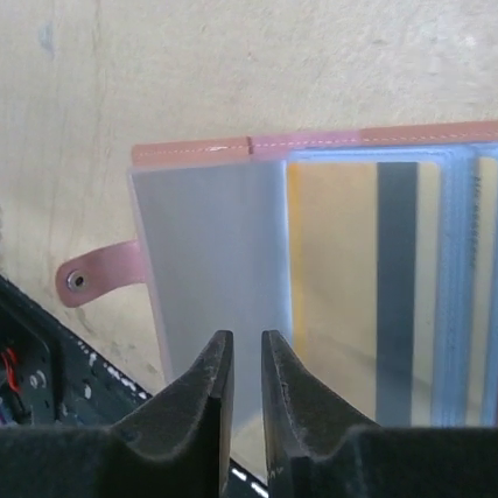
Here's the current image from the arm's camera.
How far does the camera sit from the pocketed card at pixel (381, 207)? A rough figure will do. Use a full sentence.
As far as I can tell, the pocketed card at pixel (381, 207) is 16 cm from the camera.

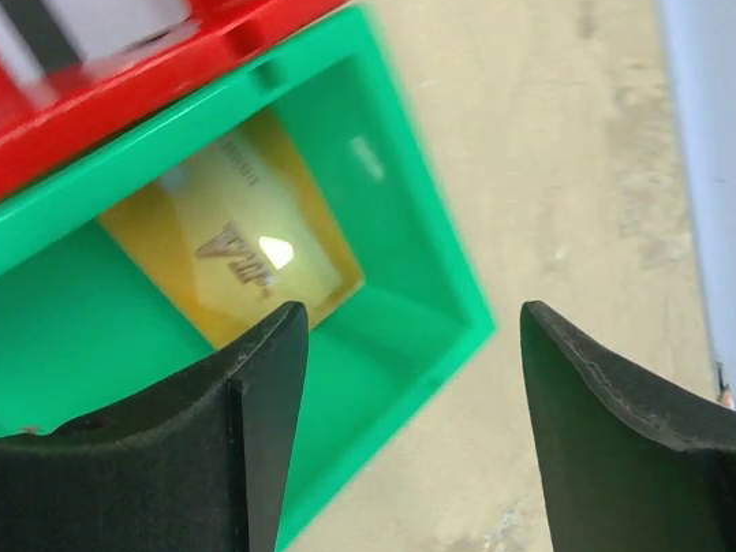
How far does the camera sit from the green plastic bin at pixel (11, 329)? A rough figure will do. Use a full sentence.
As far as I can tell, the green plastic bin is 18 cm from the camera.

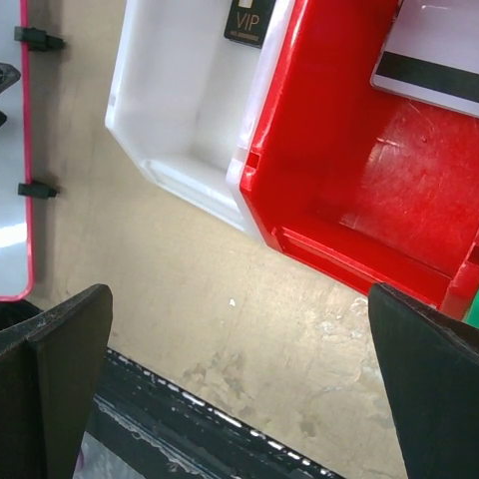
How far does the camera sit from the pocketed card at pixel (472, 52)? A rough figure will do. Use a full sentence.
As far as I can tell, the pocketed card at pixel (472, 52) is 21 cm from the camera.

